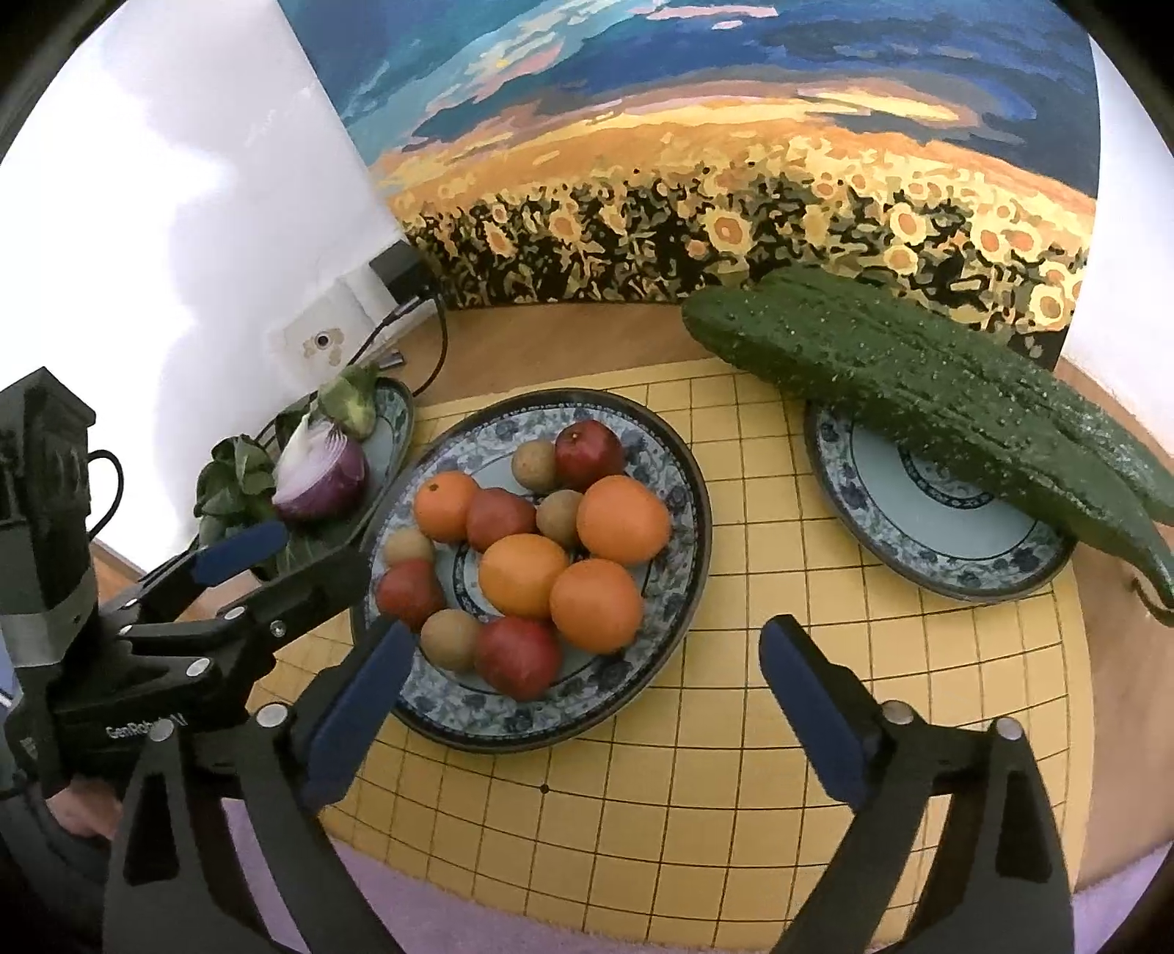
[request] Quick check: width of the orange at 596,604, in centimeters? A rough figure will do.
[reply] 3 centimeters
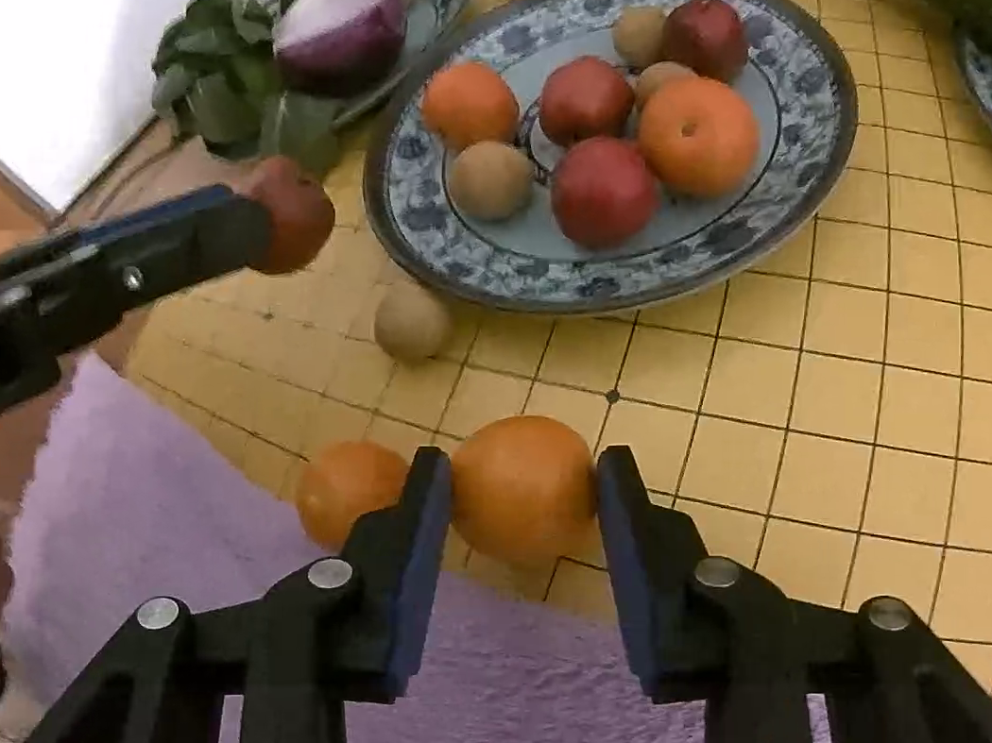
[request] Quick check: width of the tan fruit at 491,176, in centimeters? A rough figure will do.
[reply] 3 centimeters
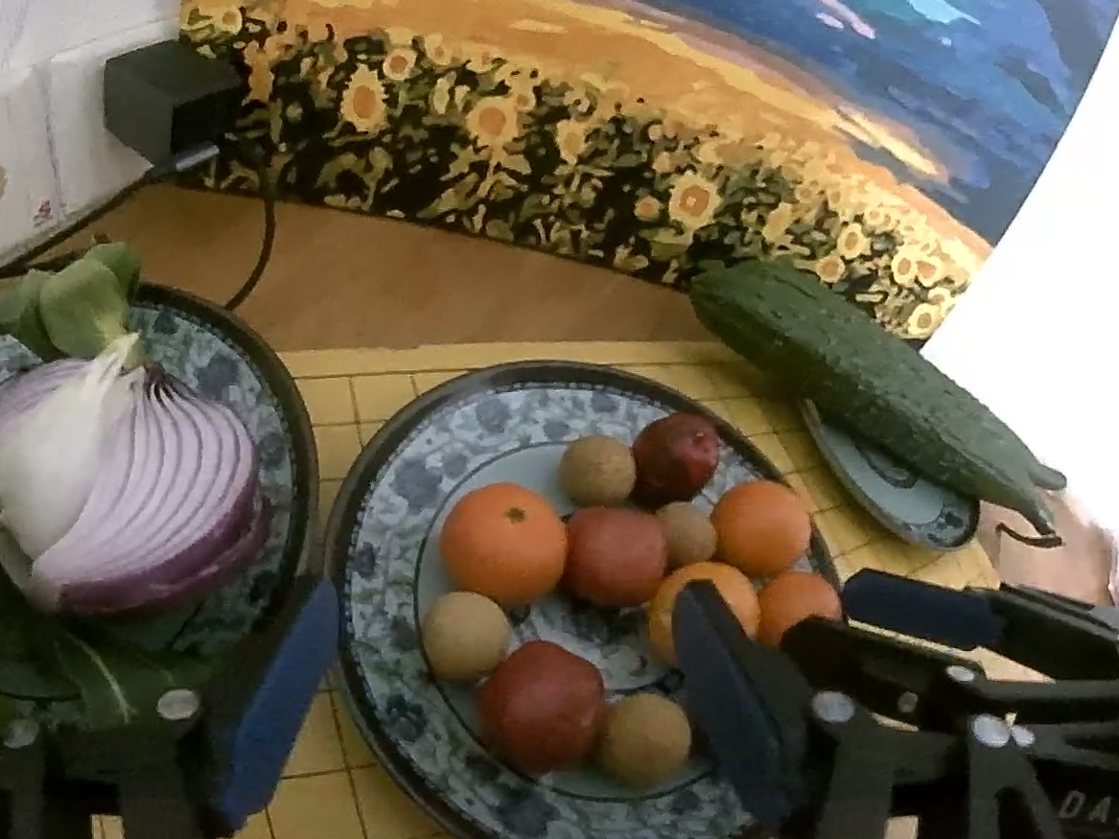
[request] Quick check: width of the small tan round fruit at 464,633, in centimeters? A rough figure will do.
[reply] 2 centimeters
